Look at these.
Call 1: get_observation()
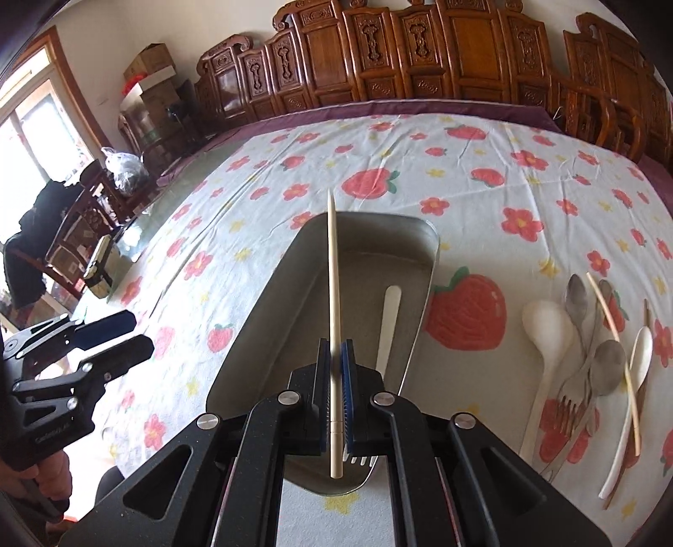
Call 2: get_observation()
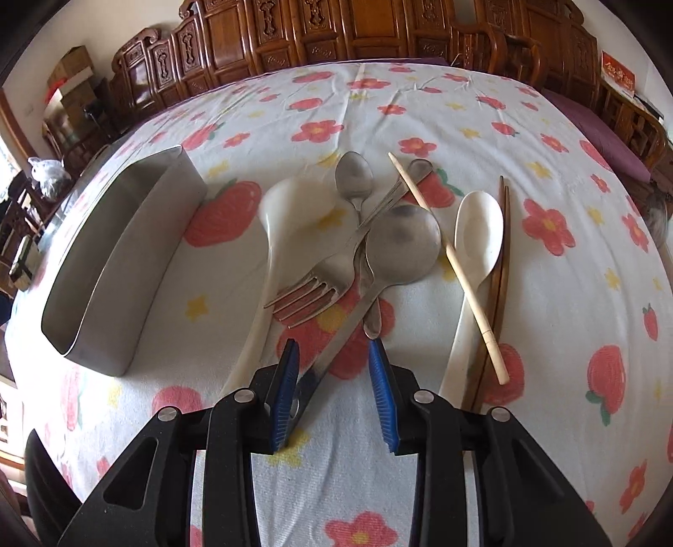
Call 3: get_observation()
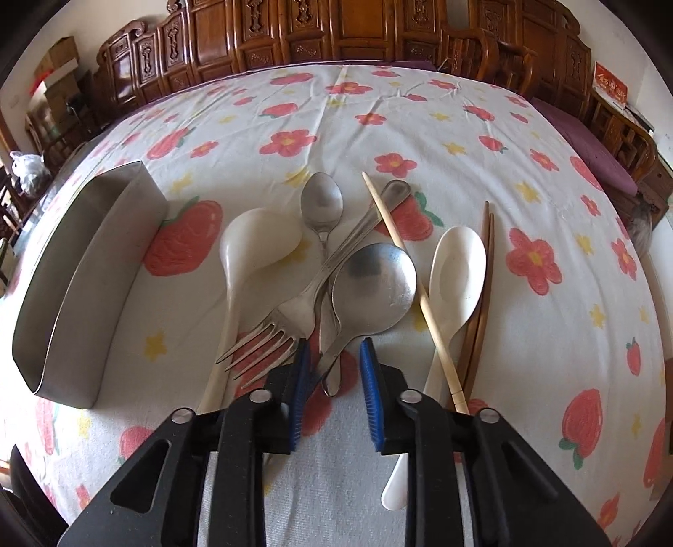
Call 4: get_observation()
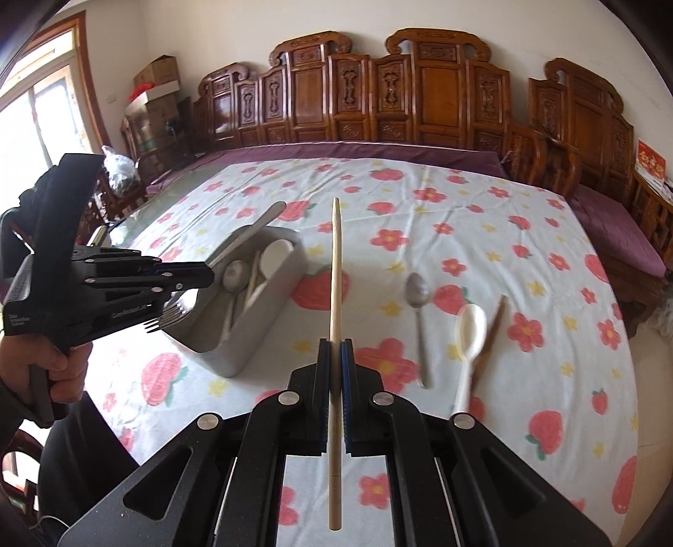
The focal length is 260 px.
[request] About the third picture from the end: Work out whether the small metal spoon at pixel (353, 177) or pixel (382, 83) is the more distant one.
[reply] pixel (382, 83)
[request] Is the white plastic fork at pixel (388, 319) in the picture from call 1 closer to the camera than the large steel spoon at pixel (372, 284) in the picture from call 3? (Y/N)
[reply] N
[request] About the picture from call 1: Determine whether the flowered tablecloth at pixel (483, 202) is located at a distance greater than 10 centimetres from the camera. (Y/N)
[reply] Y
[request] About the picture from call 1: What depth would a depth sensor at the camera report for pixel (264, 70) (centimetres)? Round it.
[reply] 105 centimetres
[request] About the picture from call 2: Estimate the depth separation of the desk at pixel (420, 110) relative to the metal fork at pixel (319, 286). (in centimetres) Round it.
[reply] 10 centimetres
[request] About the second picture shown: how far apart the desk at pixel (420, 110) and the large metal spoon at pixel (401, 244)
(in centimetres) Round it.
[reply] 22 centimetres
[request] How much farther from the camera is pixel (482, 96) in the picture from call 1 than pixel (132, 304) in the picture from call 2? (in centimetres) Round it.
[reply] 60 centimetres
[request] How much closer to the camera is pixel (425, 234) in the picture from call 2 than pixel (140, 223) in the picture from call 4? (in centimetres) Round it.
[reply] 49 centimetres
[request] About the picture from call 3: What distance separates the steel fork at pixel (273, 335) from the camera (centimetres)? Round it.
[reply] 14 centimetres
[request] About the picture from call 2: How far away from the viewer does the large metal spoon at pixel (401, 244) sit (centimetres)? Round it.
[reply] 15 centimetres
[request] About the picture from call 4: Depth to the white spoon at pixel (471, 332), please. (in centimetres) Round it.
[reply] 26 centimetres
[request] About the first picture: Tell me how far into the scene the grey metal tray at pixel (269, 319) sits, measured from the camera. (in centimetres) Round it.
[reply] 21 centimetres
